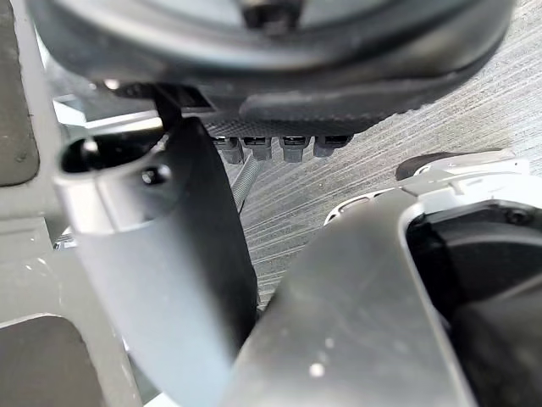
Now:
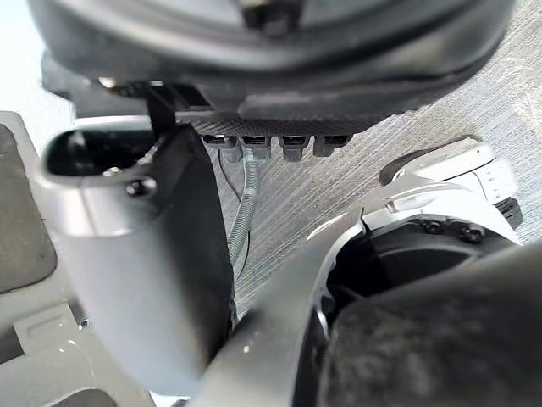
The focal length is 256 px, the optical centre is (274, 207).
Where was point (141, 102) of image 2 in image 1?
moved
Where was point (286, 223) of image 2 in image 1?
[285, 194]
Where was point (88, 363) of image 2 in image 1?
[57, 288]
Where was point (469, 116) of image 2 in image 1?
[509, 128]
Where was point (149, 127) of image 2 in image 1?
moved
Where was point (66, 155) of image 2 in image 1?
on the gripper
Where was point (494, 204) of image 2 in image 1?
hidden
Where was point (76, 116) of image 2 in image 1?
moved
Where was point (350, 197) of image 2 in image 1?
[359, 182]
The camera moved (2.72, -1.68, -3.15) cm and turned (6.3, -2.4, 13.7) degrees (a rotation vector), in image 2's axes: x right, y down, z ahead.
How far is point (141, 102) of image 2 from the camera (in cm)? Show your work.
Same point in image 1: it moved, so can't triangulate
Depth: about 5.2 cm
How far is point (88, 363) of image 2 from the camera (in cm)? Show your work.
Same point in image 1: (57, 288)
Lens distortion: small
Without the rotation = (57, 288) rotated by (-6.3, 2.4, -13.7) degrees = (93, 367)
Disparity in x = 93 - 88 = 5 px, too small to triangulate
Depth: about 23.6 cm
